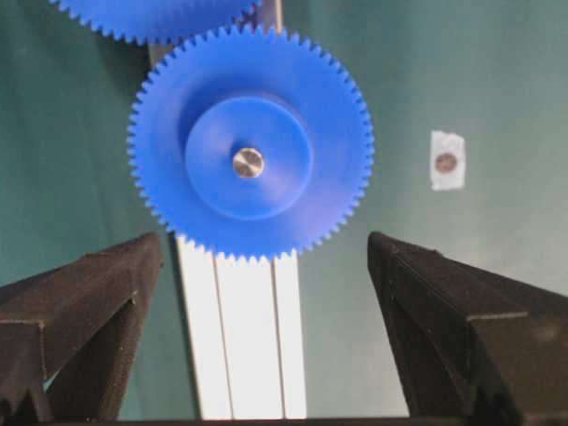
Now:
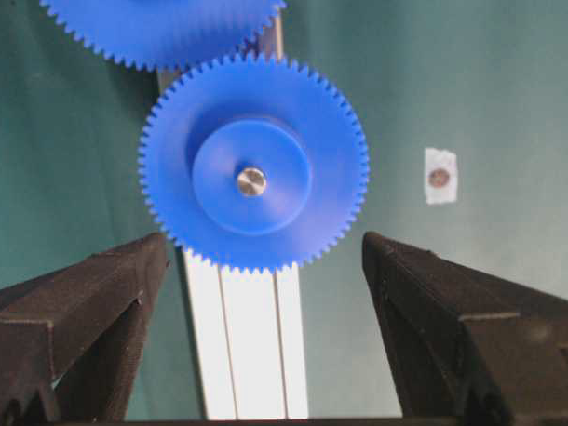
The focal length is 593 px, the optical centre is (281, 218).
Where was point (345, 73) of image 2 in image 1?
[349, 51]
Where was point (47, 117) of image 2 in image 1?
[34, 95]
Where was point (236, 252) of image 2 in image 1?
[232, 239]
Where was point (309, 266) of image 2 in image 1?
[309, 254]
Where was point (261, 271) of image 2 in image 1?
[258, 258]
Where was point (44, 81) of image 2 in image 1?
[30, 57]
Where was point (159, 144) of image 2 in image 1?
[150, 123]
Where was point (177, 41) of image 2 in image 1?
[169, 12]
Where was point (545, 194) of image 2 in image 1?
[556, 181]
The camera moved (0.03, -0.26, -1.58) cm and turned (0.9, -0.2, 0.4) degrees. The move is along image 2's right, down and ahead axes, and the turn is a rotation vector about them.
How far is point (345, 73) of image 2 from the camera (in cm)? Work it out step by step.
Same point in image 1: (349, 51)
Lens distortion: small
Without the rotation = (349, 51) rotated by (-0.9, 0.2, -0.4) degrees = (350, 60)
Disparity in y = 60 − 73 = -13 px
Pixels from centre = 60 − 218 = -158 px
Depth = (focal length × move down − pixels from centre × move ahead) / disparity = (593 × (-0.26) − (-158) × (-1.58)) / (-13) = (-154.18 − 249.64) / (-13) = -403.82 / (-13) = 31.1 cm
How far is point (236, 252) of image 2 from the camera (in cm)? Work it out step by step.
Same point in image 1: (232, 239)
Lens distortion: small
Without the rotation = (232, 239) rotated by (-0.9, 0.2, -0.4) degrees = (234, 249)
Disparity in y = 249 − 252 = -3 px, too small to triangulate
Depth by eye ≈ 27.5 cm
